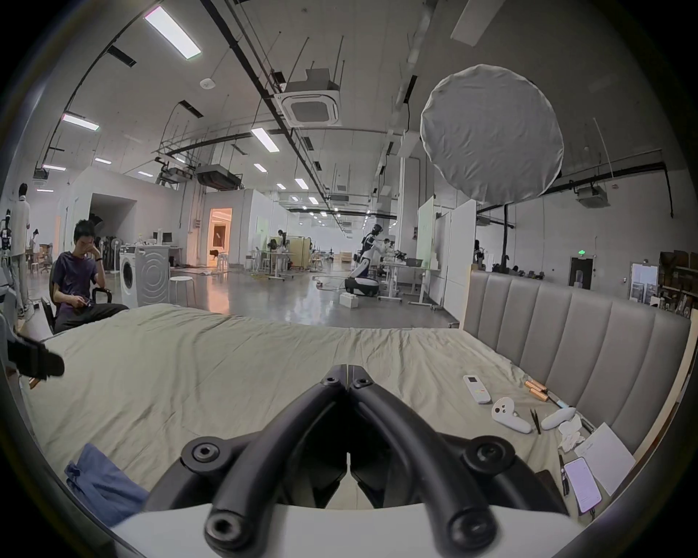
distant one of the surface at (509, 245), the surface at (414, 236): surface at (509, 245)
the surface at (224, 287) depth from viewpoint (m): 4.01
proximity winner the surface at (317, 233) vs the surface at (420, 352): surface at (420, 352)
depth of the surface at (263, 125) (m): 3.95
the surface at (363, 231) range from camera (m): 7.11
